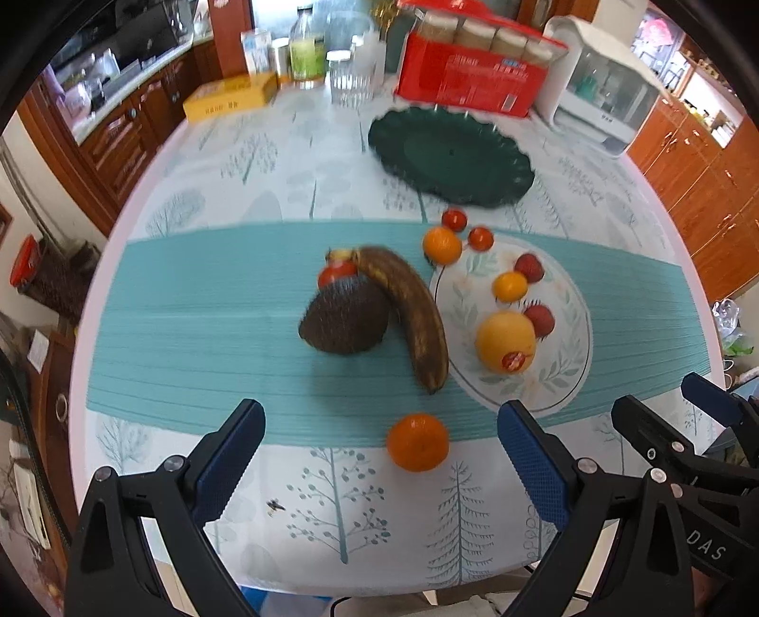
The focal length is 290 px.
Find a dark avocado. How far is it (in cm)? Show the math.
Location: (346, 318)
Edges: (330, 352), (367, 277)
Apparent span = sqrt((367 - 330)^2 + (352 - 277)^2) = 84 px
True span: about 6.4 cm
Distance = focal length * true span / apparent span = 290 * 6.4 / 84 = 22.1 cm
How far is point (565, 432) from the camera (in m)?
0.234
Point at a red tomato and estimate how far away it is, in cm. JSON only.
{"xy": [480, 236], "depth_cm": 28.6}
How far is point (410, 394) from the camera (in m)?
0.243
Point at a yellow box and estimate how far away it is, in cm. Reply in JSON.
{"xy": [241, 93], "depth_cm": 37.7}
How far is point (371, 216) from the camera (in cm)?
31.3
